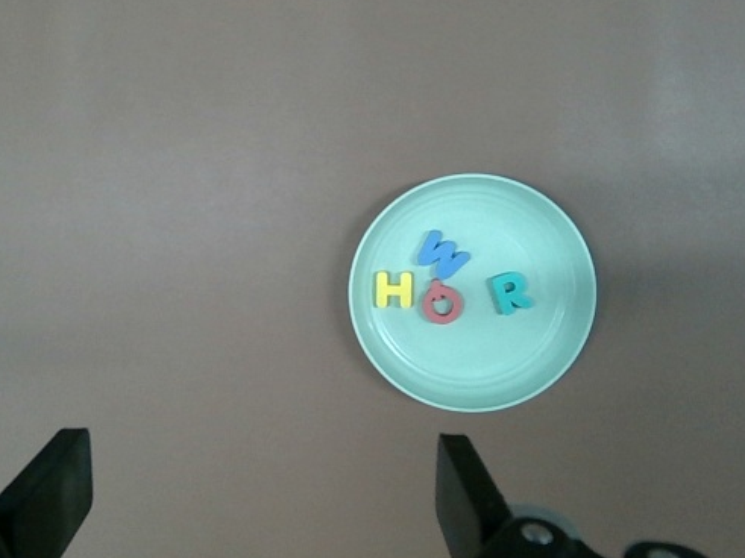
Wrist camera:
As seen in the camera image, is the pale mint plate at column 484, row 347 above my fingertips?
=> yes
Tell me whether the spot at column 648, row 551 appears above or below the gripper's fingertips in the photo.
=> below
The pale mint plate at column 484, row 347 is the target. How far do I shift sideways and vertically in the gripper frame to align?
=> 16.8cm right / 6.0cm down
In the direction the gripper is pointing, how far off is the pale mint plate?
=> around 34.0cm
